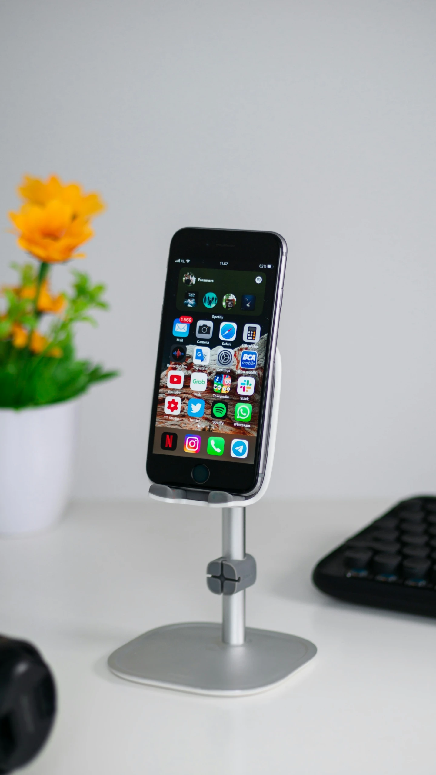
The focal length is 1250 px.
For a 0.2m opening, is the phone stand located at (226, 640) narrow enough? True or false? true
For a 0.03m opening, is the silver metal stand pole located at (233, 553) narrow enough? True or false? true
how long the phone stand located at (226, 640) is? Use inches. 7.5in
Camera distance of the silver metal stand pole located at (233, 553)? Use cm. 67.1cm
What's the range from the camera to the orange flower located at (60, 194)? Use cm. 68.9cm
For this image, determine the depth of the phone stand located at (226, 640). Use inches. 27.1in
